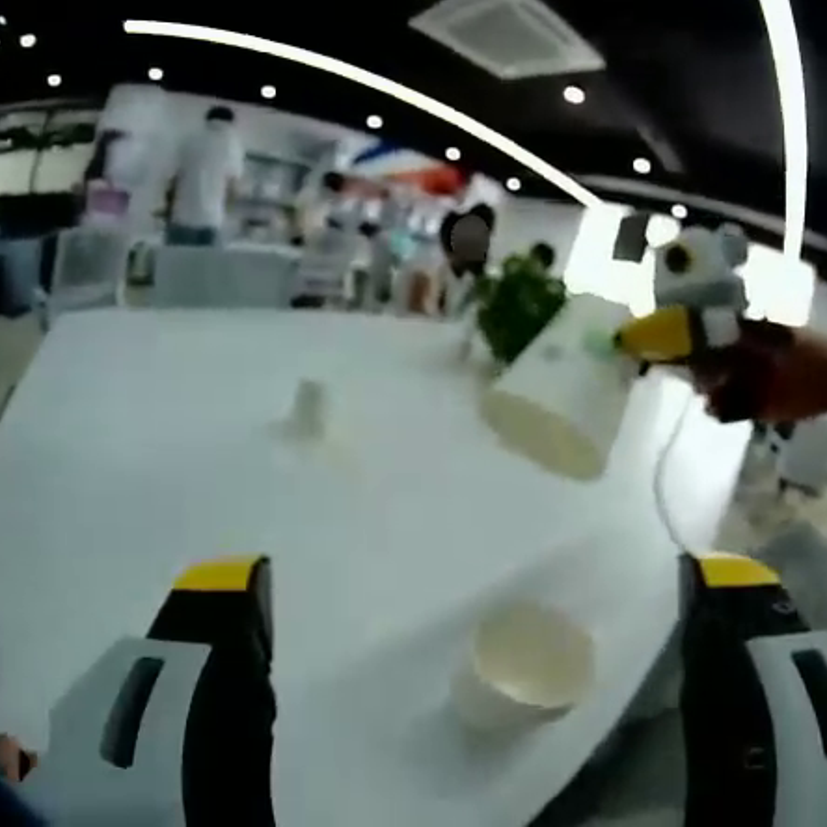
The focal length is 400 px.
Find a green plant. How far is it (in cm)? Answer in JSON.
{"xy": [522, 300], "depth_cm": 85.3}
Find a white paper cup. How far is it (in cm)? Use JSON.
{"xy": [526, 669], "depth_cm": 16.1}
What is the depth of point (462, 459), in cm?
55.6
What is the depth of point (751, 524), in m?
2.19
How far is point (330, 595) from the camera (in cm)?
27.8
